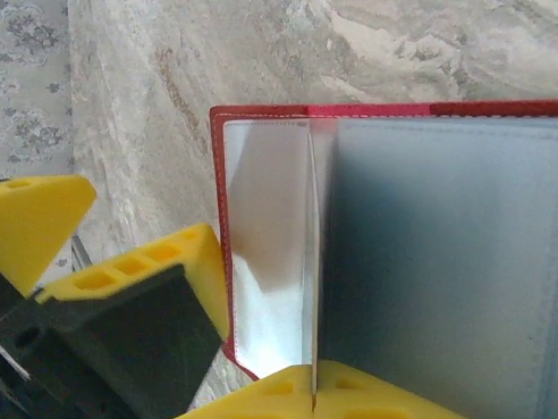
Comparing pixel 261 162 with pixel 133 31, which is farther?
pixel 133 31

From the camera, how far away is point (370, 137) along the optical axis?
94mm

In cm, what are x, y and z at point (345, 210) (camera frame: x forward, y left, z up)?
(10.3, -1.6, 0.0)

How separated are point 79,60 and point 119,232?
7.66 inches

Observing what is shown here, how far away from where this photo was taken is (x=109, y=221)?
398 millimetres

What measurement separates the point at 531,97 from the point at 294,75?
7.9 cm

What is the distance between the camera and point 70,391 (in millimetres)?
120

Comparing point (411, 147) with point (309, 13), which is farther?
point (309, 13)

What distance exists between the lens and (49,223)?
22.3 centimetres

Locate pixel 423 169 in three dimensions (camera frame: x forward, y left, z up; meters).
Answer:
(0.083, -0.028, 0.008)

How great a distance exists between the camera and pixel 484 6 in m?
0.084

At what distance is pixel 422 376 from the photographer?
0.089 m

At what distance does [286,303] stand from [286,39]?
0.084 m

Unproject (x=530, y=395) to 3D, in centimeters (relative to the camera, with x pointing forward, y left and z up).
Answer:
(7.0, -4.2, -3.1)

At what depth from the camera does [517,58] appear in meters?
0.079

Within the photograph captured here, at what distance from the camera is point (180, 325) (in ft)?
0.454

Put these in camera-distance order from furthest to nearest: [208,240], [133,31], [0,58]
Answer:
[0,58] → [133,31] → [208,240]

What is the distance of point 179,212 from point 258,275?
10.4 cm

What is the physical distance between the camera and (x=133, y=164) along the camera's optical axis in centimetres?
31.4

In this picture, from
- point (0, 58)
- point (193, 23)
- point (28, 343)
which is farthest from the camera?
point (0, 58)

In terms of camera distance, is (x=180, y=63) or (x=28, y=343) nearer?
(x=28, y=343)

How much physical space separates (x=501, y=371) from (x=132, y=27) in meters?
0.291

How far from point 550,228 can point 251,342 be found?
11.9 centimetres
